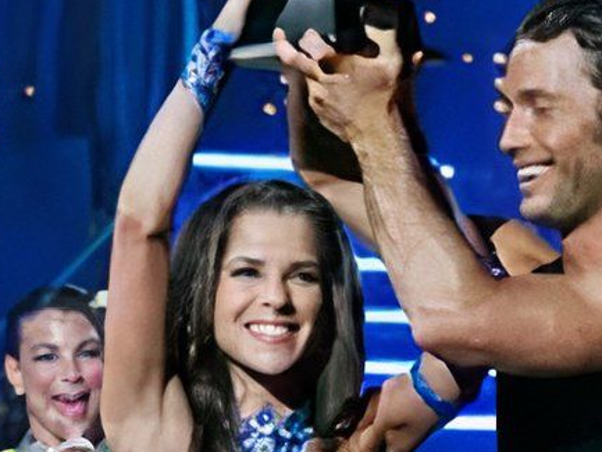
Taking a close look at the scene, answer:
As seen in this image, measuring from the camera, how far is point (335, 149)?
6336 mm

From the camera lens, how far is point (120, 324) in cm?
641

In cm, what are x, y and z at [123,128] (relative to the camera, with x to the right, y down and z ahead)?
(-40, -22, 1036)

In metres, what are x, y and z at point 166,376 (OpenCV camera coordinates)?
(-0.19, 0.21, 6.55)

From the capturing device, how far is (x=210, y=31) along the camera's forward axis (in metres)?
6.19

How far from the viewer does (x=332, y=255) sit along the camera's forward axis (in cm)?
661

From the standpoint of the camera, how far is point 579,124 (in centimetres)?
575

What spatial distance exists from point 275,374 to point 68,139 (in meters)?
3.88

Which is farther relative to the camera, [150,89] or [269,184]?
[150,89]

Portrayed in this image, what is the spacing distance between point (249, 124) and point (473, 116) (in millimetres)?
594

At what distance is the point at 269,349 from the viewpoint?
21.2 ft

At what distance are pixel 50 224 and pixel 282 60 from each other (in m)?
4.71

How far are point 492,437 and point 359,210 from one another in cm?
443

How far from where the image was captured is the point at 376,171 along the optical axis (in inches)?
211

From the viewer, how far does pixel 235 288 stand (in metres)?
6.54

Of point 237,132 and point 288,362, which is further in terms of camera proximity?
point 237,132

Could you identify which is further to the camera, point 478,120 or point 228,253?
point 478,120

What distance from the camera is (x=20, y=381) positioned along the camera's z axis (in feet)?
30.1

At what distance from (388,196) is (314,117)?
36.3 inches

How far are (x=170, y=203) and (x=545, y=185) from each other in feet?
2.24

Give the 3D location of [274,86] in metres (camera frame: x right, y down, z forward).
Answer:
(-0.06, -0.31, 10.50)
